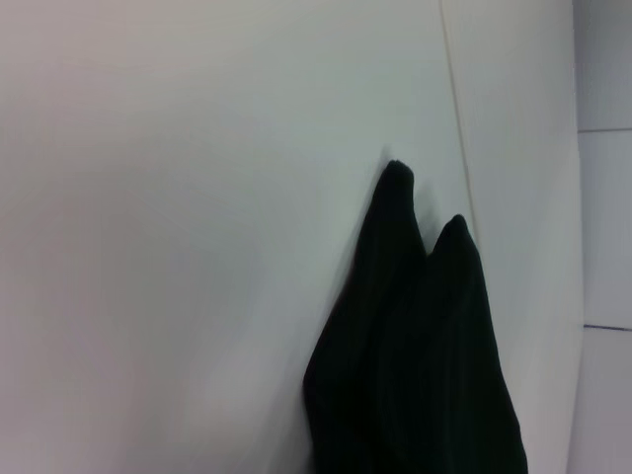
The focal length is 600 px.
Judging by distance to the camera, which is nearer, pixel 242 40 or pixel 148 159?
pixel 148 159

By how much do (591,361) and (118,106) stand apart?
44.35 inches

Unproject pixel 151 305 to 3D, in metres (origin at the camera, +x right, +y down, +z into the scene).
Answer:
(-0.034, 0.014, 0.130)

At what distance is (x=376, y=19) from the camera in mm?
236

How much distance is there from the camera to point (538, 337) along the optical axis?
62.6 centimetres

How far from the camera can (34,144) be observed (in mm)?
104

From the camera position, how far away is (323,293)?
7.98 inches

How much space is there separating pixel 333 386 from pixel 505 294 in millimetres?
308

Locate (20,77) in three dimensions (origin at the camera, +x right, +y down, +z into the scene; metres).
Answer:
(-0.048, -0.027, 0.101)

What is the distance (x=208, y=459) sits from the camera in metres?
0.150

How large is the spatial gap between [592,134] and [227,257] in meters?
0.934

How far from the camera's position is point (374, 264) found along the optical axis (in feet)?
0.760

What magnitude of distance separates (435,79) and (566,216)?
568 mm

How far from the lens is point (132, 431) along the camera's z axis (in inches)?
4.99

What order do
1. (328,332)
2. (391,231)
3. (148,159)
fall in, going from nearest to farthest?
(148,159) → (328,332) → (391,231)

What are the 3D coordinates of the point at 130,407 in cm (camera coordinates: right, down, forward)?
(-3.7, 3.5, 12.6)

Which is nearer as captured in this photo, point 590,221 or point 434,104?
point 434,104

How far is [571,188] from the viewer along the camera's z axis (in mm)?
840

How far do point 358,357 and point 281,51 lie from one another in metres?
0.111

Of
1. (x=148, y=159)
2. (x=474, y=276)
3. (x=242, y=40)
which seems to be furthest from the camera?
(x=474, y=276)

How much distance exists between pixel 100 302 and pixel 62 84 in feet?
0.135

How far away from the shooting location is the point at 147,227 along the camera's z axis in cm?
12.8

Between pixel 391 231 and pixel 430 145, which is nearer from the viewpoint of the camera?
pixel 391 231
